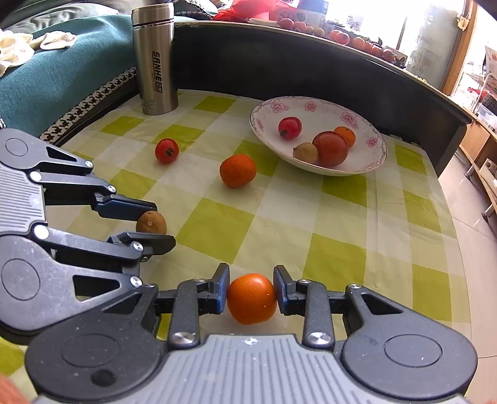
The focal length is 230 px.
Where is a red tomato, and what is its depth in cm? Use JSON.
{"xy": [166, 149], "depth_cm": 23.5}
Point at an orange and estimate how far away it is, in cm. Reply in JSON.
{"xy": [251, 293], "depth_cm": 11.7}
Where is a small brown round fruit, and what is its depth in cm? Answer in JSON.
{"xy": [151, 222], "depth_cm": 15.9}
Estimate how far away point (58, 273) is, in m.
0.069
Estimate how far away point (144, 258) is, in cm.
13.6
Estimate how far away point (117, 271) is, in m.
0.109
